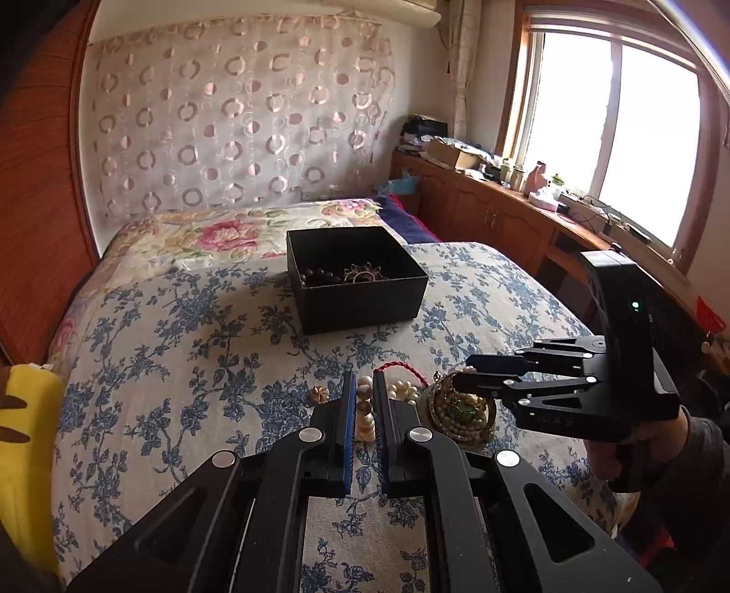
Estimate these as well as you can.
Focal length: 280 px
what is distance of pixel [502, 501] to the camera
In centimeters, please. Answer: about 5.0cm
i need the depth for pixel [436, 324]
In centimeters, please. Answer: about 31.0cm
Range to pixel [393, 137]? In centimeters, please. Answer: about 198.8cm
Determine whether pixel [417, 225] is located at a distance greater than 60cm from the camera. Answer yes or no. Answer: yes
